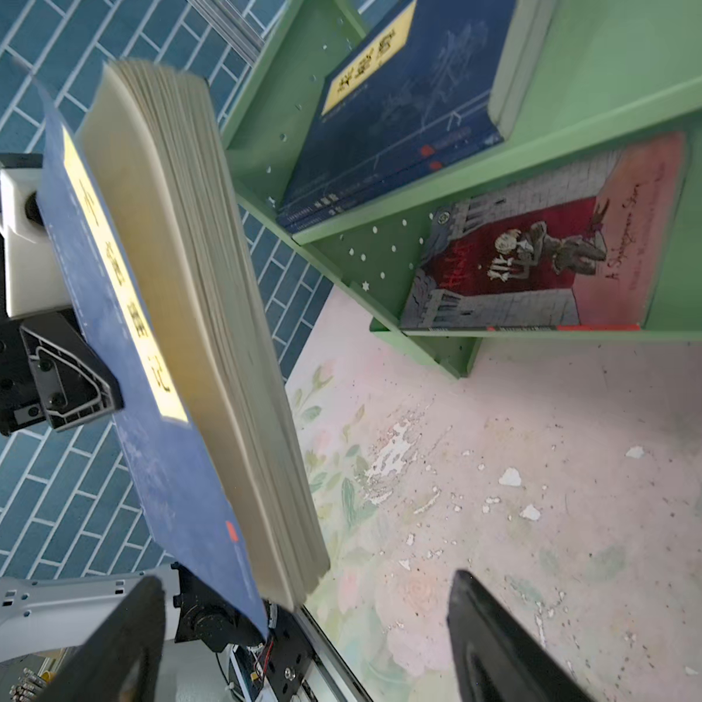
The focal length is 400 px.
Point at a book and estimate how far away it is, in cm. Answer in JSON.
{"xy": [541, 254], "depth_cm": 30.7}
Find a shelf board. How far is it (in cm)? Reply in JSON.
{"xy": [638, 62], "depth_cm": 14.1}
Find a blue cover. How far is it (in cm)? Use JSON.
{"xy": [190, 515], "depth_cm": 16.1}
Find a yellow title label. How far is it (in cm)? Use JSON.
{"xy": [170, 408], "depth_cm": 14.0}
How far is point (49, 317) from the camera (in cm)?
20.7
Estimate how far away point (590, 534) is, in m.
0.32
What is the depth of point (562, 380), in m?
0.39
